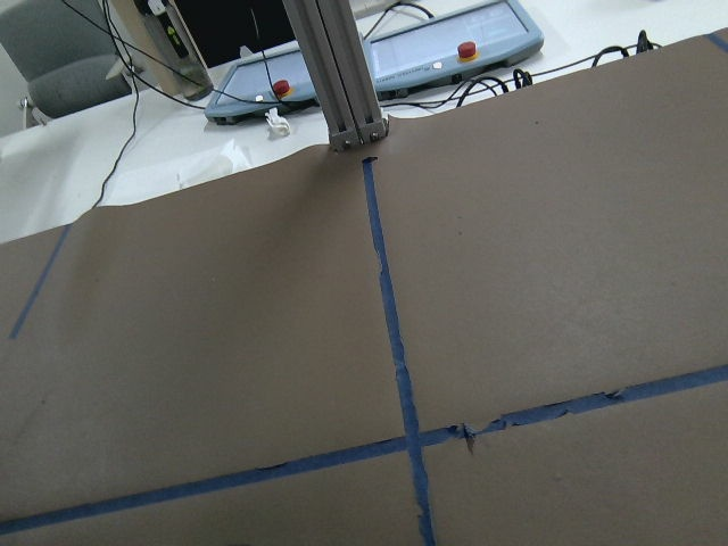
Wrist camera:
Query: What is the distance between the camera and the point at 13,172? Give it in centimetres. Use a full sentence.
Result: The point at 13,172 sits 113.3 centimeters from the camera.
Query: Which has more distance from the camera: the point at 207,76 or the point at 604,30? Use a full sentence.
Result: In this photo, of the point at 604,30 and the point at 207,76, the more distant one is the point at 207,76.
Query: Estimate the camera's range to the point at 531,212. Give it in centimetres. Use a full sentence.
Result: Relative to the camera, the point at 531,212 sits at a depth of 46.8 centimeters.
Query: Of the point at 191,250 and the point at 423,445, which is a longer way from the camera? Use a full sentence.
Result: Between the point at 191,250 and the point at 423,445, the more distant from the lens is the point at 191,250.
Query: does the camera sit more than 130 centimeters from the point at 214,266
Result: No.
